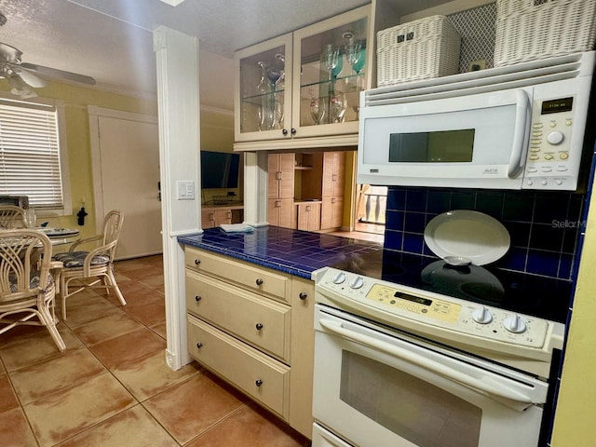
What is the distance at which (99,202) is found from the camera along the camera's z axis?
4086 mm

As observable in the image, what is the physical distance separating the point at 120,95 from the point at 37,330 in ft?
9.85

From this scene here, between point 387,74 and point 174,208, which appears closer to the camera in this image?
point 387,74

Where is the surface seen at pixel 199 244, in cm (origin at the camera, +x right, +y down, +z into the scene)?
(-55, 12, 177)

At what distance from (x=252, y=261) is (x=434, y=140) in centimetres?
92

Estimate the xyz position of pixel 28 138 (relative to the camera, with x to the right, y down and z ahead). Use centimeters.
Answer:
(-305, -97, 361)

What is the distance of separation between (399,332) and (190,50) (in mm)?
1838

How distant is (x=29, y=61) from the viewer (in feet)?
9.99

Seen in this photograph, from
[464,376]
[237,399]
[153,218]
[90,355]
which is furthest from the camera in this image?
[153,218]

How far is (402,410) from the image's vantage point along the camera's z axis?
1066mm

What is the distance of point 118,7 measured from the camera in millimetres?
1554

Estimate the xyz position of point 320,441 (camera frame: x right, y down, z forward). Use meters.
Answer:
(0.09, 0.89, 1.30)

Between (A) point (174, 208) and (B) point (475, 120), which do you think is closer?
(B) point (475, 120)

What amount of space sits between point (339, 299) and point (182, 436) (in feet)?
3.55

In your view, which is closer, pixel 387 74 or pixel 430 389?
pixel 430 389

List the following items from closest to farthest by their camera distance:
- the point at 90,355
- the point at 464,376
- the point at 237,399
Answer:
the point at 464,376 → the point at 237,399 → the point at 90,355

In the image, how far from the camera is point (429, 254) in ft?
4.97

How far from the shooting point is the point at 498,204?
4.35 ft

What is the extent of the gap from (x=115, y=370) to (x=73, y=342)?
60 centimetres

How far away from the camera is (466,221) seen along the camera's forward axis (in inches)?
54.7

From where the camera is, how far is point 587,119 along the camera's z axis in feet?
2.93

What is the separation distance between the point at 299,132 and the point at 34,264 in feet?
8.85

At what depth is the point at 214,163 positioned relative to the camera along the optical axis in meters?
4.97
